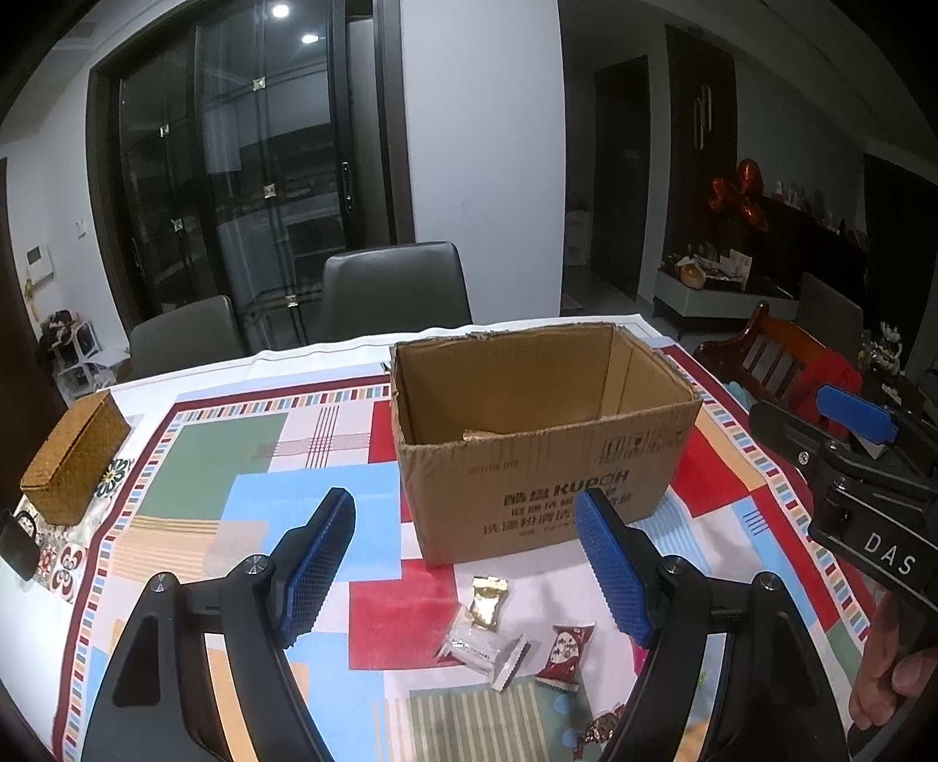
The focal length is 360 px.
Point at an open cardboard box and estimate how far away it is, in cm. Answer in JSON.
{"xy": [546, 475], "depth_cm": 24.3}
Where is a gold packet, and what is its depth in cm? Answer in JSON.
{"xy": [488, 602], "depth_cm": 26.4}
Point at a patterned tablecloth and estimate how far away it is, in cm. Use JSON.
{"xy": [252, 487], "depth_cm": 38.2}
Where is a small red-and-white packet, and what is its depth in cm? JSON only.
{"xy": [564, 643], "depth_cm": 22.1}
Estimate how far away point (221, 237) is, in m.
1.21
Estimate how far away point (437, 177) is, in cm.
114.0
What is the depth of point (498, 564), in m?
0.30
